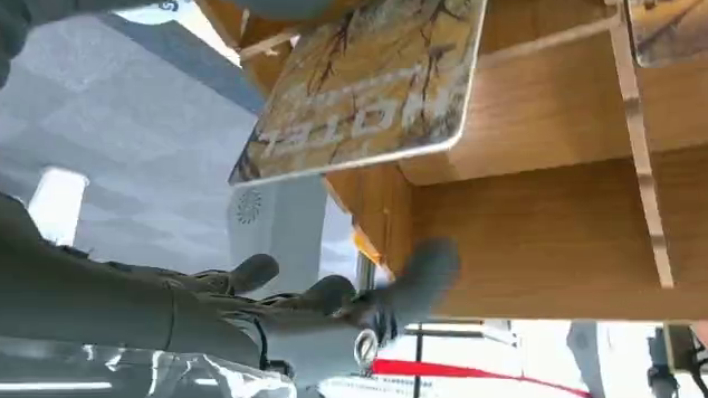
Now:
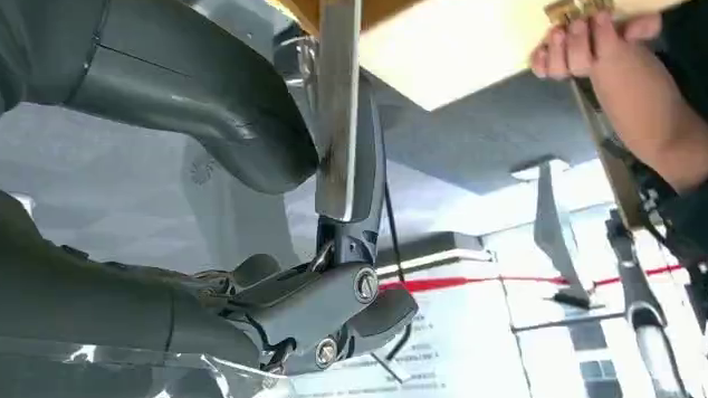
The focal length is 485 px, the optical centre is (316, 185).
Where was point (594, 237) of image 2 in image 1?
[632, 352]
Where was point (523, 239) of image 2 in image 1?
[555, 334]
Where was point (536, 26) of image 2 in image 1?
hidden
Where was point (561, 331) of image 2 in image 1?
out of view
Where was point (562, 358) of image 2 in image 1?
out of view
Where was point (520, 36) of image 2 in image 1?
hidden
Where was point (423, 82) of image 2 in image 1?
hidden
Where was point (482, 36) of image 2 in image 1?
hidden
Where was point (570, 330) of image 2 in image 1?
out of view
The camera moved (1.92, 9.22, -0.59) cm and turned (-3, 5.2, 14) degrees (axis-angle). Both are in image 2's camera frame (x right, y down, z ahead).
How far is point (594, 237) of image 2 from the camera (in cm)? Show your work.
Match in image 1: (632, 352)
Lens distortion: small
Without the rotation = (632, 352) rotated by (3, -5.2, -14) degrees = (595, 246)
Shift in y = 246 - 237 = 9 px, too small to triangulate
Depth ≈ 495.2 cm
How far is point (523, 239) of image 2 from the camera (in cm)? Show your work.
Match in image 1: (555, 334)
Lens distortion: small
Without the rotation = (555, 334) rotated by (3, -5.2, -14) degrees = (525, 248)
Shift in y = 248 - 239 = 9 px, too small to triangulate
Depth ≈ 546.0 cm
